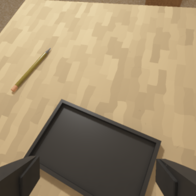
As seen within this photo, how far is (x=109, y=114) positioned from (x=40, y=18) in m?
0.34

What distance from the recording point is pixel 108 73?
0.32 metres

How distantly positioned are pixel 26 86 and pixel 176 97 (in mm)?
287

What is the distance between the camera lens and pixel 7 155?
254 millimetres

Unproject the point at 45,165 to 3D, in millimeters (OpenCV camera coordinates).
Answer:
(-81, 104, 239)

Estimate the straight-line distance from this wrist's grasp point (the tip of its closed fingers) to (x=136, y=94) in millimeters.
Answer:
215

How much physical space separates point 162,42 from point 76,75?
0.20 meters

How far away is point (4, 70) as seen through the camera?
34.4cm

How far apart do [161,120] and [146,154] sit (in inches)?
2.48

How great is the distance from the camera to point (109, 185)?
0.22 metres

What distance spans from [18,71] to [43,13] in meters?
0.20

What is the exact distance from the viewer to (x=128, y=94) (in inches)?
11.38

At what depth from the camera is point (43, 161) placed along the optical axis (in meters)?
0.24

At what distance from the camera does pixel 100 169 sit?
23.0 centimetres

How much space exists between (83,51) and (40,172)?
0.25m

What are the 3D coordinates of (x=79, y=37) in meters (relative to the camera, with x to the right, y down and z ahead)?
(-0.043, -0.142, 0.371)

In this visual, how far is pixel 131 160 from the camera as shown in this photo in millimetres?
233

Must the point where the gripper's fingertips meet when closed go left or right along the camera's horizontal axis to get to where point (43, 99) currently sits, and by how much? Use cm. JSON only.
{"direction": "left", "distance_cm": 10.5}

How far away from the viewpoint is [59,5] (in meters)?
0.44

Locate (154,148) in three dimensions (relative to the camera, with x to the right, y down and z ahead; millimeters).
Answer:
(82, 74, 232)
